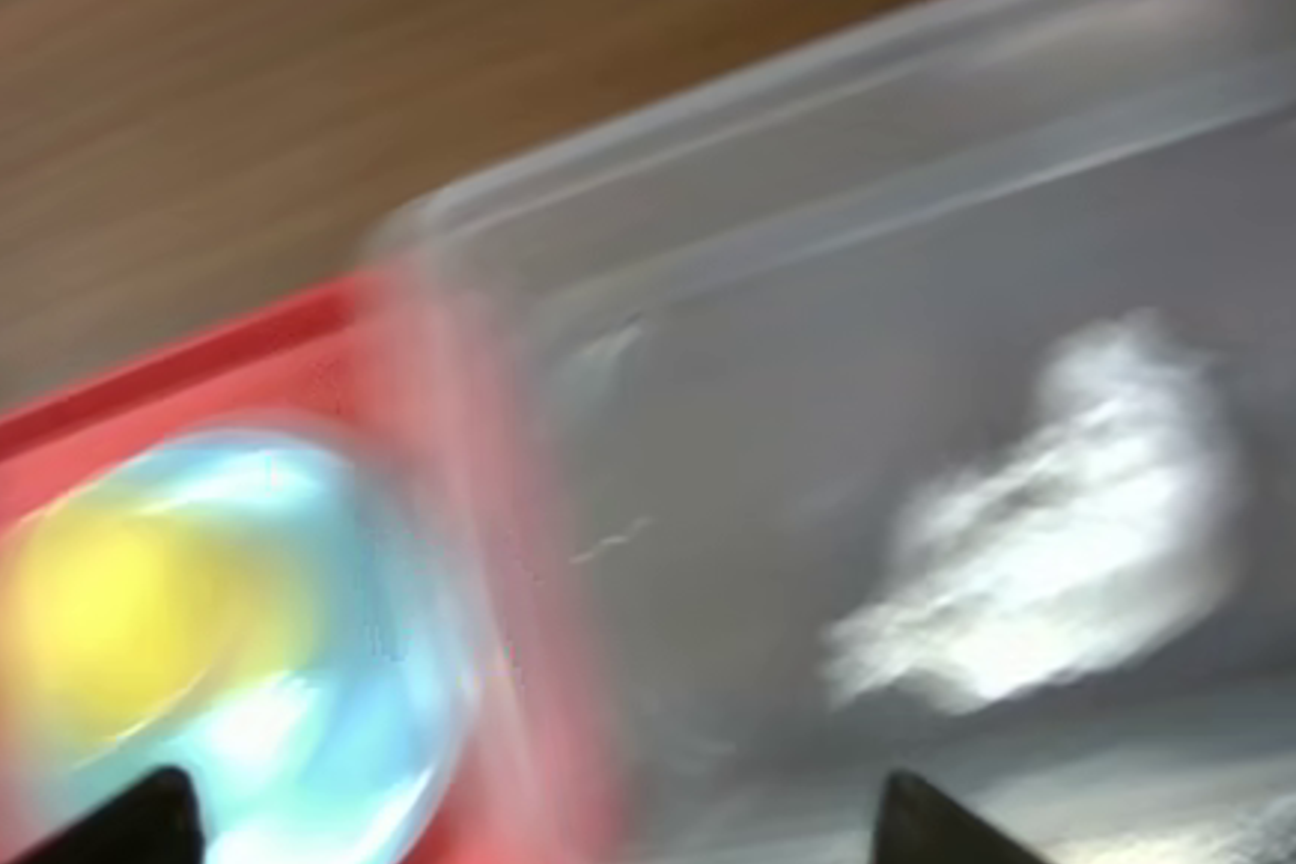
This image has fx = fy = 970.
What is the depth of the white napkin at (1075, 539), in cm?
28.3
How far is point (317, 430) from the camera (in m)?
0.369
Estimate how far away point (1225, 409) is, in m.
0.278
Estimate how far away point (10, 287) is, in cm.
44.0
